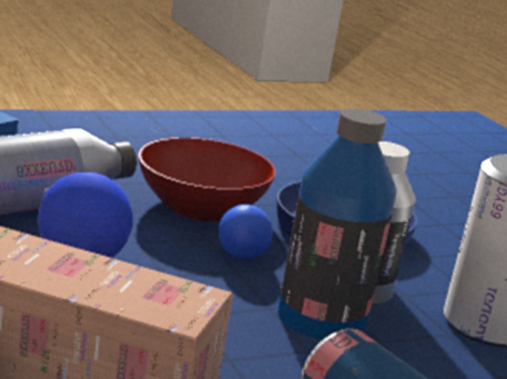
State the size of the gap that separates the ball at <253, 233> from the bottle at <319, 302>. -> 4.8 cm
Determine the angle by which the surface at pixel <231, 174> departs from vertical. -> 39°
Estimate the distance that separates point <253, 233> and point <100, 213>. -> 12.2 cm
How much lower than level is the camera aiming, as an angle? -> 21°
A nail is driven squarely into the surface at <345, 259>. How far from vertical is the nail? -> 90°
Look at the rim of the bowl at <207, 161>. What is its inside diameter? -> 11.1 cm
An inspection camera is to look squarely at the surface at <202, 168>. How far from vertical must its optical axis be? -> 51°
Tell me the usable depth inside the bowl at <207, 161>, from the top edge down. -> 3.8 cm
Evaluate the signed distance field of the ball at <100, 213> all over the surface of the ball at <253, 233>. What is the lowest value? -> 7.1 cm
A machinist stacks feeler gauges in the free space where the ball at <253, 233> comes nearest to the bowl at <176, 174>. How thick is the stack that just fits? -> 1.8 cm
